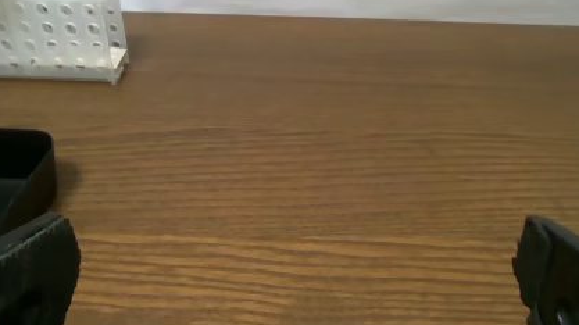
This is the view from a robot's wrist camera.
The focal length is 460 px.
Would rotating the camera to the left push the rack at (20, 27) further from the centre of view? no
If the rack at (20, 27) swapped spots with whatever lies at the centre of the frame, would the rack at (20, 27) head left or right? right
